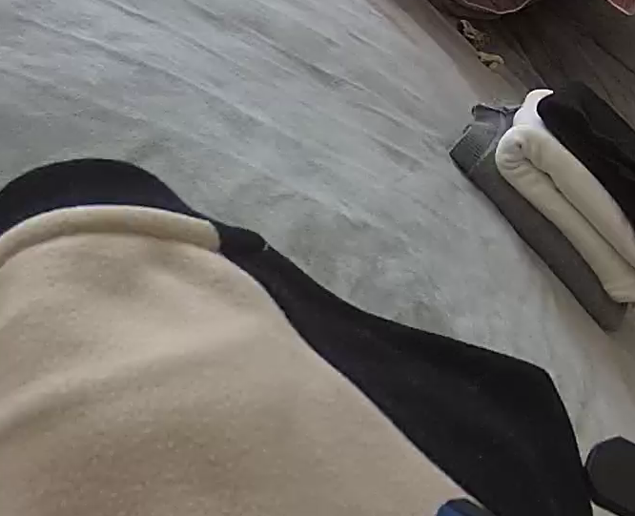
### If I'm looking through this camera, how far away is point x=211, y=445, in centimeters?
Approximately 12.8 centimeters.

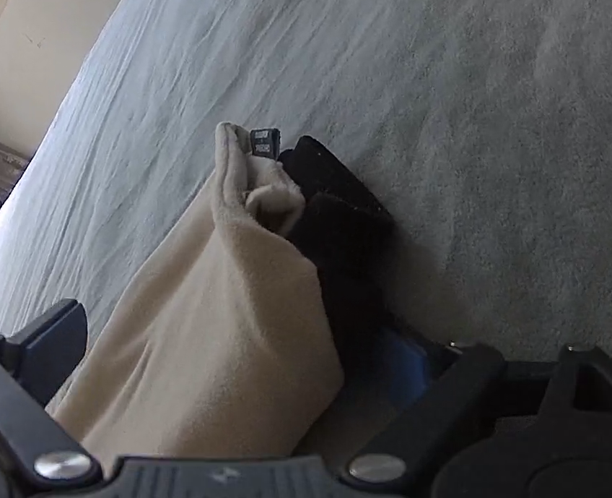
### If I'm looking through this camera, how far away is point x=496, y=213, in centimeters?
Approximately 14.1 centimeters.

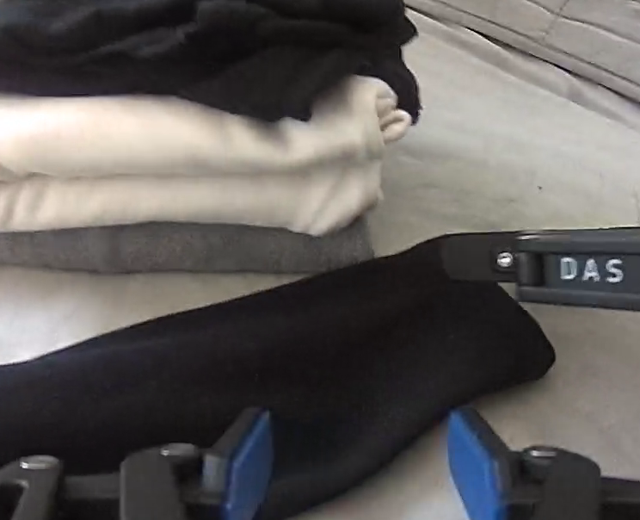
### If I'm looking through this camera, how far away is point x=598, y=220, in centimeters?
Approximately 33.3 centimeters.

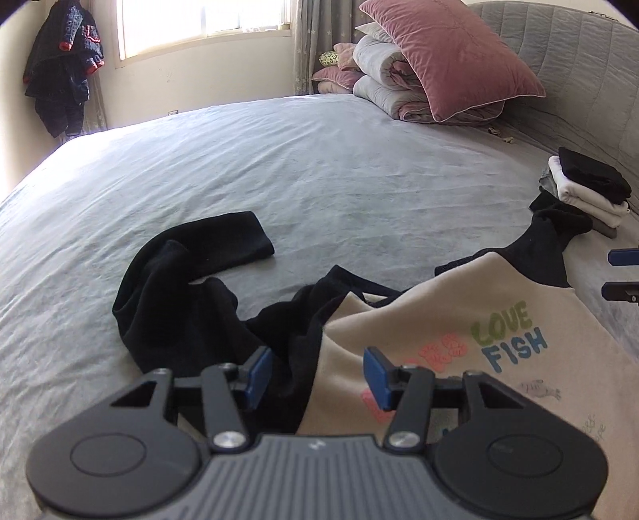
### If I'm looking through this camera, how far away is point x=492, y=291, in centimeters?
Approximately 24.7 centimeters.

